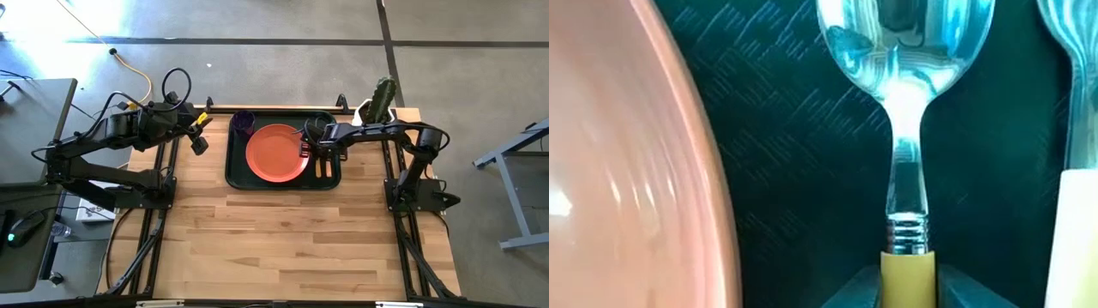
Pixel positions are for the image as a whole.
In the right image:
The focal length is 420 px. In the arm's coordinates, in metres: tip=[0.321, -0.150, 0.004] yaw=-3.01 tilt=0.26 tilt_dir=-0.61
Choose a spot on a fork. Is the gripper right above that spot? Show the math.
Fork: pixel (1082, 130)
Going straight down, the gripper lands at: (912, 283)
Offset right in the image ~ 0.040 m
Offset up in the image ~ 0.038 m
Image right, in the arm's axes = (cos(yaw), sin(yaw)) = (cos(-3.01), sin(-3.01)) = (-0.991, -0.131)
Image up, in the arm's axes = (-sin(yaw), cos(yaw)) = (0.131, -0.991)
Move = offset right * image right + offset up * image up = 0.040 * (-0.991, -0.131) + 0.038 * (0.131, -0.991) = (-0.035, -0.043) m
Target = tip + move = (0.321, -0.150) + (-0.035, -0.043) = (0.286, -0.193) m
Distance to move = sqrt((-0.035)**2 + (-0.043)**2) = 0.055 m
Lined up (within 0.02 m)? 0.055 >= 0.02, so no
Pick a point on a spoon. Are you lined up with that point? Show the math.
Spoon: pixel (902, 53)
Going straight down, the gripper lands at: (912, 283)
Offset right in the image ~ -0.003 m
Offset up in the image ~ 0.056 m
Image right, in the arm's axes = (cos(yaw), sin(yaw)) = (cos(-3.01), sin(-3.01)) = (-0.991, -0.131)
Image up, in the arm's axes = (-sin(yaw), cos(yaw)) = (0.131, -0.991)
Move = offset right * image right + offset up * image up = -0.003 * (-0.991, -0.131) + 0.056 * (0.131, -0.991) = (0.010, -0.055) m
Target = tip + move = (0.321, -0.150) + (0.010, -0.055) = (0.331, -0.205) m
Distance to move = sqrt(0.010**2 + (-0.055)**2) = 0.056 m
Lined up (within 0.02 m)? 0.056 >= 0.02, so no
